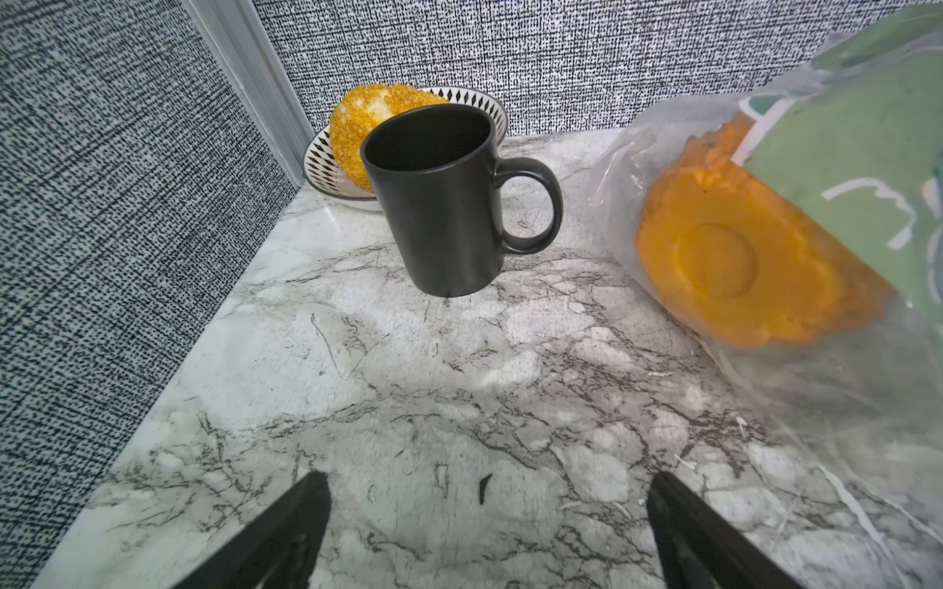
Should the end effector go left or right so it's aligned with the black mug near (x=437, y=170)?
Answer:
To bring the tool in line with the black mug near (x=437, y=170), nudge it left.
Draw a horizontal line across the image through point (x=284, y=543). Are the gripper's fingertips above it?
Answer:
Yes.
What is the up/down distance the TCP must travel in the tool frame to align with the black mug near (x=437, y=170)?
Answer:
In the gripper's frame, the black mug near (x=437, y=170) sits relative to its pointing line, up or down, at 6.6 cm up.
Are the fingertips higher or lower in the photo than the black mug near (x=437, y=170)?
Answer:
In the photo, the fingertips appear lower than the black mug near (x=437, y=170).
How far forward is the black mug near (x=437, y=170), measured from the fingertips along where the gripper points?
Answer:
The forward offset of the black mug near (x=437, y=170) from the gripper's fingertips along the tool axis is 12.5 cm.
